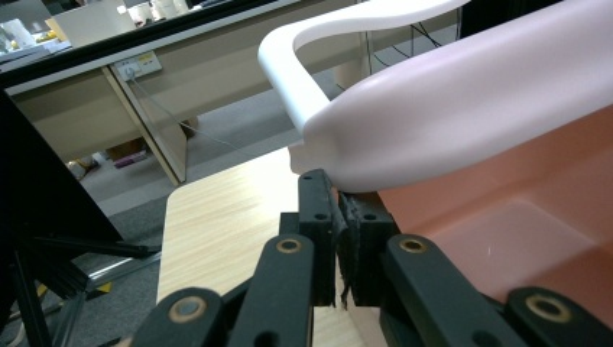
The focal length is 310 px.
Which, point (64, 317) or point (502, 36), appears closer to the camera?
point (502, 36)

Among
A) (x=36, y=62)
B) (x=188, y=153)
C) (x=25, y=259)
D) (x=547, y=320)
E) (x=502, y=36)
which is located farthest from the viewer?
(x=188, y=153)

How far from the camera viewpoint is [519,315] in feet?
0.171

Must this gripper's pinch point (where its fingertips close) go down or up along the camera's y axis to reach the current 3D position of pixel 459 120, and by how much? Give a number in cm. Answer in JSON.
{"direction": "up", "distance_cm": 2.1}

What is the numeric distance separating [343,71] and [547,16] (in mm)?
2090

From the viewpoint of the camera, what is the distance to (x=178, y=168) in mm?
1699

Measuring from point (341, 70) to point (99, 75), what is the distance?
1374 millimetres

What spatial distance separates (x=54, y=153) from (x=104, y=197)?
0.875 metres

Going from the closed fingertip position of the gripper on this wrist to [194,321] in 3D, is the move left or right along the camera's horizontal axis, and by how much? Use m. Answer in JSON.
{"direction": "left", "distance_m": 0.028}

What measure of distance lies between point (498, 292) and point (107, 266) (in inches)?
58.10

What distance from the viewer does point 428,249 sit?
0.068 meters

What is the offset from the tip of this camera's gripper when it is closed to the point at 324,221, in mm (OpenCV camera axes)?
(-5, 4, -36)

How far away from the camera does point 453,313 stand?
0.167ft

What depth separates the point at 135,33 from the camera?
913 millimetres

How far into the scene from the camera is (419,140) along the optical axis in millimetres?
80

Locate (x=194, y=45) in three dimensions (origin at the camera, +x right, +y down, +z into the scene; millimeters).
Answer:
(-499, -574, 1396)

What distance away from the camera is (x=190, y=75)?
57.52 inches

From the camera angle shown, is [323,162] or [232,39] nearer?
[323,162]

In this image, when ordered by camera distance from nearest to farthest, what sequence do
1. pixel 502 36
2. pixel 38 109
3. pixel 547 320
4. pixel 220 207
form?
pixel 547 320 → pixel 502 36 → pixel 220 207 → pixel 38 109

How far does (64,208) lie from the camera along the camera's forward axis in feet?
3.703

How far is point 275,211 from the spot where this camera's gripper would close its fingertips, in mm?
284

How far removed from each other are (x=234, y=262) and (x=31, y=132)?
3.347ft

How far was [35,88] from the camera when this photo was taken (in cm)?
130.2

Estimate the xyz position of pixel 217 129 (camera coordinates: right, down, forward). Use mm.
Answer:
(-613, -308, 2171)

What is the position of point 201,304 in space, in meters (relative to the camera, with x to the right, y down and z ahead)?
(-0.019, 0.023, 0.056)

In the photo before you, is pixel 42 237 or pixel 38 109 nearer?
pixel 42 237

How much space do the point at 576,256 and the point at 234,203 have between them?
14.19 inches
